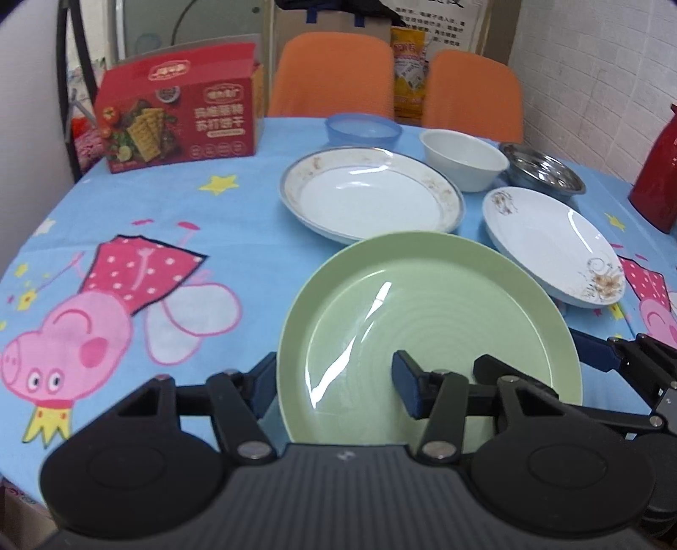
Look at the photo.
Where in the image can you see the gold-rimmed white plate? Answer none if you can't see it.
(372, 199)

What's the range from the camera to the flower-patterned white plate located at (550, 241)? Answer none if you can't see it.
12.2 inches from the camera.

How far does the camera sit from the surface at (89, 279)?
The surface at (89, 279) sits about 8.3 inches away.

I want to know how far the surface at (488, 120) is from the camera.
Depth: 34.2 inches.

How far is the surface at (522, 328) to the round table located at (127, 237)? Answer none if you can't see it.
The distance is about 13.6 inches.

